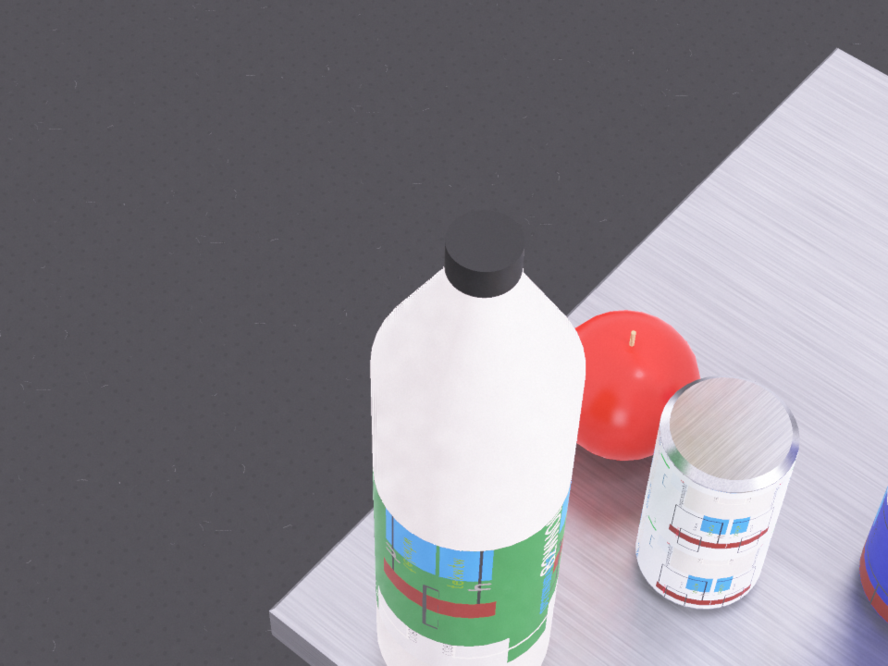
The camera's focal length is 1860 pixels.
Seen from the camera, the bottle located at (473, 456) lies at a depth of 2.4 ft.
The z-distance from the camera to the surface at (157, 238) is 7.3 ft.
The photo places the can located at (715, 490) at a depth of 2.8 ft.
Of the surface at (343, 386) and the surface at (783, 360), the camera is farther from the surface at (343, 386).
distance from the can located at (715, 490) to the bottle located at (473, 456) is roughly 0.6 ft
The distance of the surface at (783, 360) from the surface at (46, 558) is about 3.7 ft.
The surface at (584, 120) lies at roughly 7.7 ft from the camera.
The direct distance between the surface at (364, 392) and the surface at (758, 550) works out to 4.0 ft.
